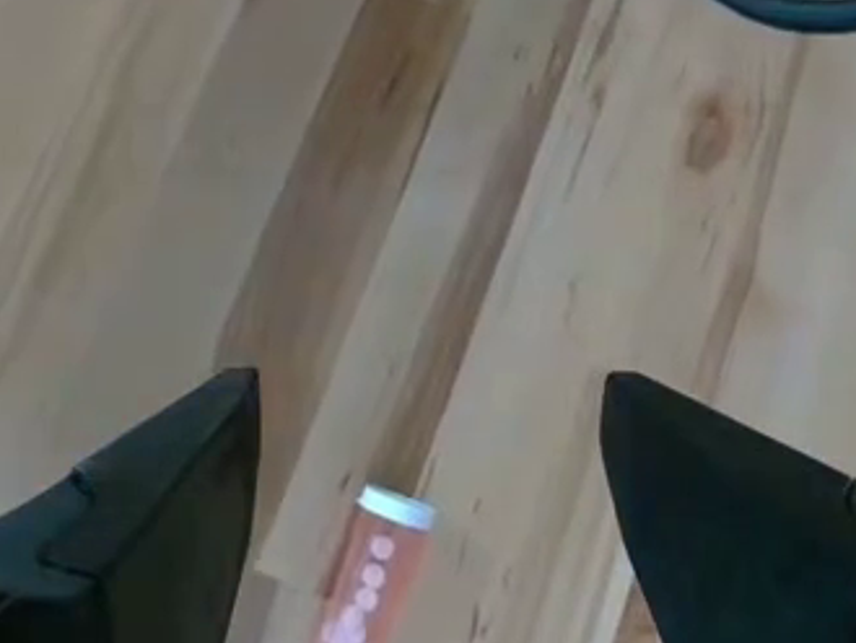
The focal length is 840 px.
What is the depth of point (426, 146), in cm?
33.5
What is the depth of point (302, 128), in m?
0.331
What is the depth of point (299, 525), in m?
0.305
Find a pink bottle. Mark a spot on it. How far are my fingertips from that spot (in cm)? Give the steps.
Where the fingertips would meet: pixel (449, 414), depth ≈ 11.0 cm
Pink bottle: pixel (364, 576), depth ≈ 30.1 cm
Ahead = object depth - fingertip depth = 30.1 - 11.0 = 19.1 cm
Right of the fingertips ≈ -1.3 cm
Down from the fingertips ≈ 9.2 cm
Distance = sqrt(ahead^2 + right^2 + down^2) = sqrt(19.1^2 + (-1.3)^2 + 9.2^2) = 21.2 cm
